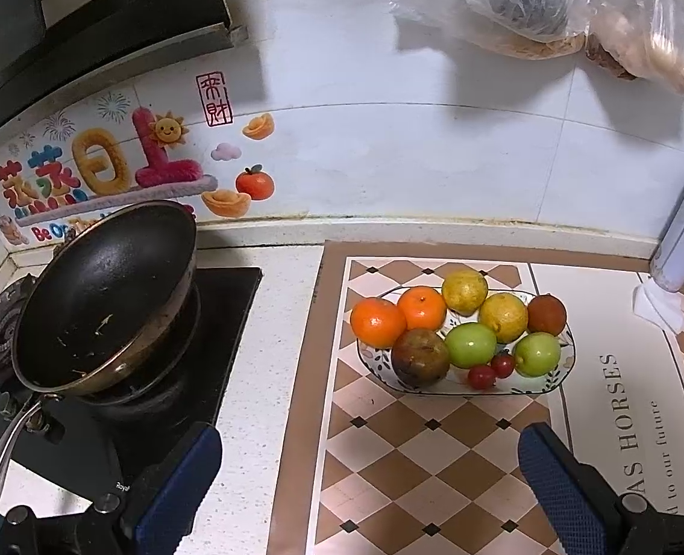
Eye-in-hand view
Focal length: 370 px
pixel [677, 288] depth from viewpoint (meters): 0.455
point-to-point distance pixel [375, 350]–pixel [254, 253] (meters): 0.291
real distance pixel [105, 103] to pixel [181, 385] (meters): 0.448
depth to pixel [254, 253] (meters): 0.618
distance from pixel [116, 445] to pixel [677, 288] (meters): 0.923
farther item, pixel [105, 103] vs pixel [116, 445]: pixel [105, 103]
viewer distance to pixel [181, 385] (meters): 0.441
lens-to-pixel [74, 376] distance (meters): 0.390
